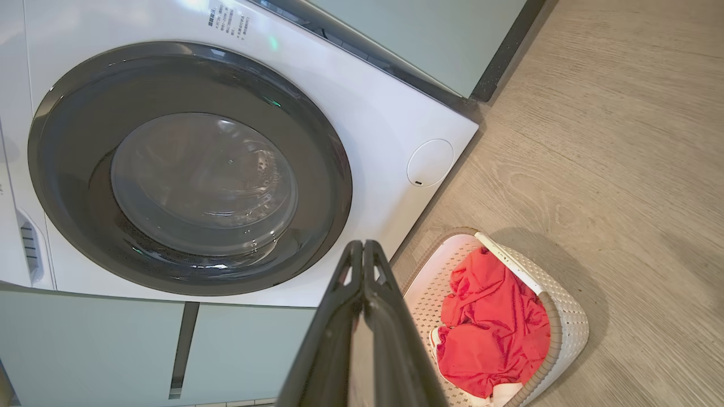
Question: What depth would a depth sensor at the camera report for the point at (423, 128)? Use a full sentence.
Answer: The distance between the lens and the point at (423, 128) is 21.6 in.

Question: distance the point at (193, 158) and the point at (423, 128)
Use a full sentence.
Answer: distance from the point at (193, 158) to the point at (423, 128) is roughly 16.7 in

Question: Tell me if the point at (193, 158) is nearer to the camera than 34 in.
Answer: Yes.

